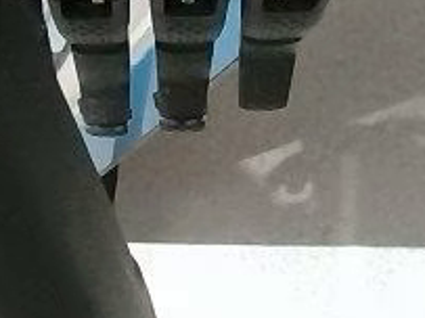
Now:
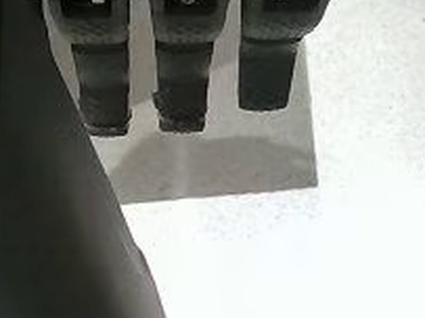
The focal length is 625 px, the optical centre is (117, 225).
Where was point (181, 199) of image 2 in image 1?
[346, 246]
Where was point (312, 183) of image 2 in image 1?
out of view
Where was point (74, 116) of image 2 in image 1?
on the gripper
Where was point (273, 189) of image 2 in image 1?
out of view
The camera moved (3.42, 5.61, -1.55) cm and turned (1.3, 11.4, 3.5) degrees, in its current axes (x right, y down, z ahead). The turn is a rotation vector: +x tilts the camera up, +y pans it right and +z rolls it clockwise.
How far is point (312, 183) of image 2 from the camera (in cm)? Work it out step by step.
In image 1: out of view, so can't triangulate
Estimated depth ≈ 63.8 cm
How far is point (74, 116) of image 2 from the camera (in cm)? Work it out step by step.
In image 1: it moves with the camera, so can't triangulate
Estimated depth ≈ 6.7 cm
